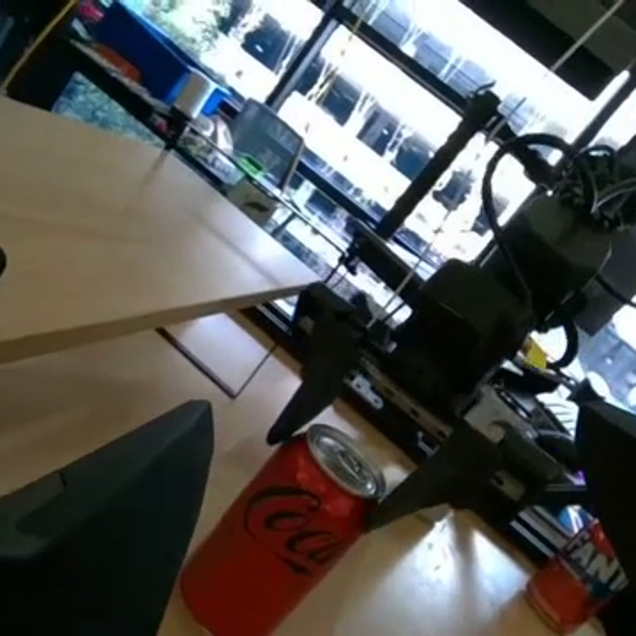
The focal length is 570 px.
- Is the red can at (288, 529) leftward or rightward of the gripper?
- From what I can see, left.
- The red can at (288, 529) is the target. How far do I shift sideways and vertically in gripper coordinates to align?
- Move the gripper 0.036 m left and 0.138 m down.
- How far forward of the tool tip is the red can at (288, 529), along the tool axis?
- That'd be 0.136 m.
